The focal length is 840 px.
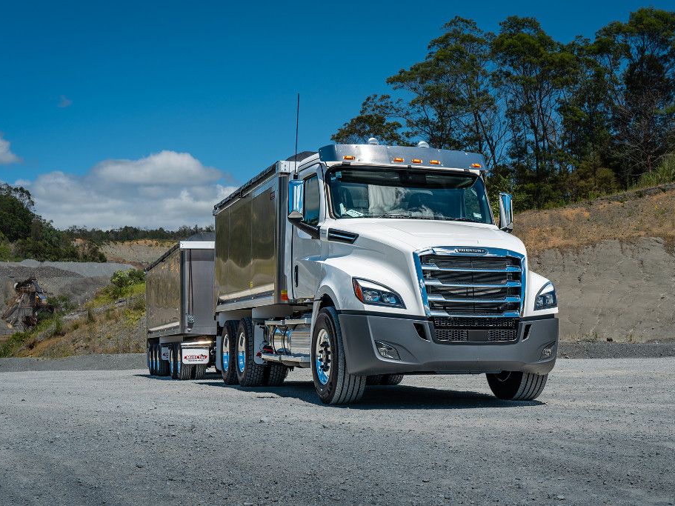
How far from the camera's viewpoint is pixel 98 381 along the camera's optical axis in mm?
21286

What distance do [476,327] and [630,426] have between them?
2.33 m

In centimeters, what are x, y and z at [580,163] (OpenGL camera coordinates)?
(1665, 614, -5738)

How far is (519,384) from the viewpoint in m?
11.4

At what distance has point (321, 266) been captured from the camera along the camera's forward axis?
38.0 feet

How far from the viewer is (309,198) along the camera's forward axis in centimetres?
1249

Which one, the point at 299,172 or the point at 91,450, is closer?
the point at 91,450

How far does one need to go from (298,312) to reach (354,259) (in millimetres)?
2678

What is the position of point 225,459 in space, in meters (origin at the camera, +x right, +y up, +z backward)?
(-0.90, -1.66, -6.75)

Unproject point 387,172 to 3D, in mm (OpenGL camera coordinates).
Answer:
(719, 1152, -11985)

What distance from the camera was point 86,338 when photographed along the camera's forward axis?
173 feet

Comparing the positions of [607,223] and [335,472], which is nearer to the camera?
[335,472]

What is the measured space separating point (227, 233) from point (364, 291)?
323 inches

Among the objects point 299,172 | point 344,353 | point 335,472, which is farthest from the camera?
point 299,172

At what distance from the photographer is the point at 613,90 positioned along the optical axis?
59.8 metres

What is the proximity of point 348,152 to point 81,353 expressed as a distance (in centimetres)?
4148

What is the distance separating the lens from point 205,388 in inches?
649

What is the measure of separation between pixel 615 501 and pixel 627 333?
103ft

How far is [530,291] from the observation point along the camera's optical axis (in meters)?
10.6

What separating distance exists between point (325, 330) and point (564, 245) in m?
31.6

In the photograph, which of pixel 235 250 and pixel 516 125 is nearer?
pixel 235 250

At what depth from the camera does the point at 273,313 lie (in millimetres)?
14310

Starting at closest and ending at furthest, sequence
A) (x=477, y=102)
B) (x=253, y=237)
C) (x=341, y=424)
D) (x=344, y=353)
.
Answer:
(x=341, y=424) < (x=344, y=353) < (x=253, y=237) < (x=477, y=102)
